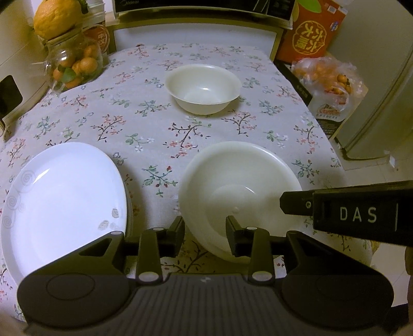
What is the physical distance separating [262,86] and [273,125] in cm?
11.7

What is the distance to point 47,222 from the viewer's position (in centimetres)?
15.4

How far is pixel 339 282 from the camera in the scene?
4.7 cm

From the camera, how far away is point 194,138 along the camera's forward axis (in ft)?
0.828

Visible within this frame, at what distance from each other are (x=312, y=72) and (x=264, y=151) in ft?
1.928

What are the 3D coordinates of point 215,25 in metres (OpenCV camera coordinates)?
(0.027, -0.400, 0.398)

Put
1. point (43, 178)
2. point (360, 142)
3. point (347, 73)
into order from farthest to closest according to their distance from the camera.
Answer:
1. point (360, 142)
2. point (347, 73)
3. point (43, 178)

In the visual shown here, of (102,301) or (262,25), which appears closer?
(102,301)

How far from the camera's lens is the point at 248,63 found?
396 millimetres

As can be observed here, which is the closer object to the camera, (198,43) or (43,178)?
(43,178)

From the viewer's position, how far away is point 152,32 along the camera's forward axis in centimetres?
38.8

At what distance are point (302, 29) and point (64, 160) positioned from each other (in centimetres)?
79.2

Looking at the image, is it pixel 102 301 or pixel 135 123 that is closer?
pixel 102 301

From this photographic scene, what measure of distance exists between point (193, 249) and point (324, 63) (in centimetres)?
74.7

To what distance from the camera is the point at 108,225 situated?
15.5 centimetres

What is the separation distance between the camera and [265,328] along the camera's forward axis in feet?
0.119

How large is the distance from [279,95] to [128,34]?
0.411 meters

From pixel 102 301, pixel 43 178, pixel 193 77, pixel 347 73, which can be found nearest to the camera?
pixel 102 301

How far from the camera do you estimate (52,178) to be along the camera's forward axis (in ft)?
0.566

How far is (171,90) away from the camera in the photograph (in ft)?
0.847

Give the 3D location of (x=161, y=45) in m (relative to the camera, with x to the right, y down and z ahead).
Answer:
(-0.110, -0.332, 0.401)

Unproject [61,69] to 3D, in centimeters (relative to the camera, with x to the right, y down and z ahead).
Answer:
(-29.5, -21.8, 26.6)

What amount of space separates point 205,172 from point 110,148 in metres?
0.141
